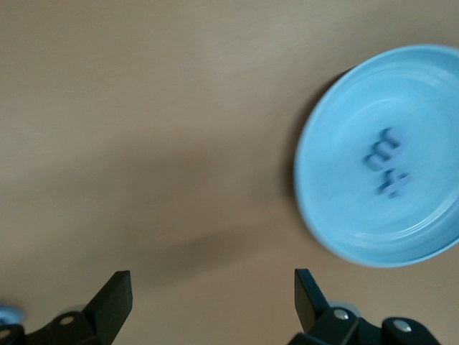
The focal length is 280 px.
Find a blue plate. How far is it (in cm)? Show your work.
Location: (376, 169)
Edges: (376, 56), (376, 266)
Span in the image = 266 - 56 = 210 px
Physical span: about 19.0 cm
Distance = focal length * physical span / span in the image = 280 * 19.0 / 210 = 25.3 cm
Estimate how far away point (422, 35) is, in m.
0.242
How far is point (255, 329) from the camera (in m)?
0.301
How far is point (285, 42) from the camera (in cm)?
23.6
